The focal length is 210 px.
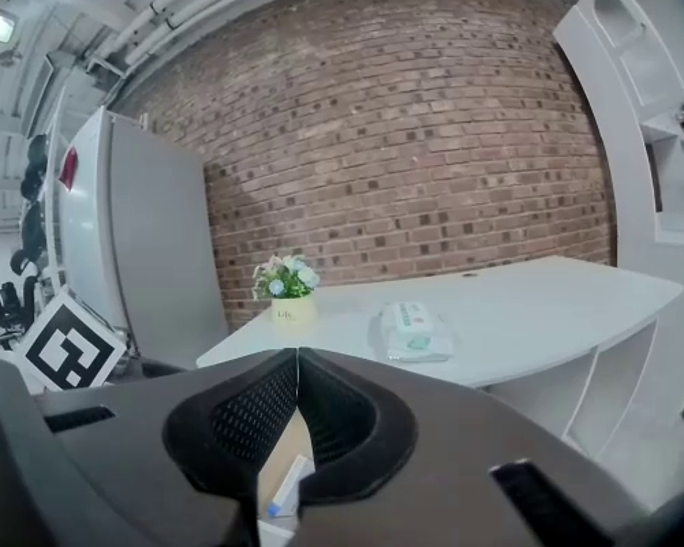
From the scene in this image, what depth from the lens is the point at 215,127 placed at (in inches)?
30.74

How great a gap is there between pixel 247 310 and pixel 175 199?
24.80 inches

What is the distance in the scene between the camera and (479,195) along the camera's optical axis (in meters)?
0.760

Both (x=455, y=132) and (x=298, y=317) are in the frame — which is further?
(x=455, y=132)

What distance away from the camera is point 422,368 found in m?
0.317

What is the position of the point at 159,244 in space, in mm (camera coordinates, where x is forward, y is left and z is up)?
(558, 649, 85)

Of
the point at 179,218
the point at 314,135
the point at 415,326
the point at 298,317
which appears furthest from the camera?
the point at 314,135

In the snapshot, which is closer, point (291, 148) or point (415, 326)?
point (415, 326)

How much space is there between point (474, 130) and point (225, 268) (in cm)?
132.7

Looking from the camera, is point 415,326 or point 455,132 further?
point 455,132

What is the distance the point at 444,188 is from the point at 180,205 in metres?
1.090

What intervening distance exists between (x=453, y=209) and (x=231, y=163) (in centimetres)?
103.6

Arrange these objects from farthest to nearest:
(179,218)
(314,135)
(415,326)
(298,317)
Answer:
(314,135) → (179,218) → (298,317) → (415,326)

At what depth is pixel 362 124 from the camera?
0.738m

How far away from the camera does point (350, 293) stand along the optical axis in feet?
2.538

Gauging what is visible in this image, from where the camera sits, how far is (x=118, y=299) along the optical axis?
40.2 centimetres

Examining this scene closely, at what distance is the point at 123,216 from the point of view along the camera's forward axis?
40.9 cm

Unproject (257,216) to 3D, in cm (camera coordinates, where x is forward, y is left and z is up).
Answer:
(87.1, 38.8, 26.2)

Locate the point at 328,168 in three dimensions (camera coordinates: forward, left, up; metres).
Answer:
(0.794, 0.047, 0.439)

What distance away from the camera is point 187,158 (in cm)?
66.6

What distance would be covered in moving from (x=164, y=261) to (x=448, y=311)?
36.23 inches

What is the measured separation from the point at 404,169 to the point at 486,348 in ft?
2.292

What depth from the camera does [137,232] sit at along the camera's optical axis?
0.465 metres
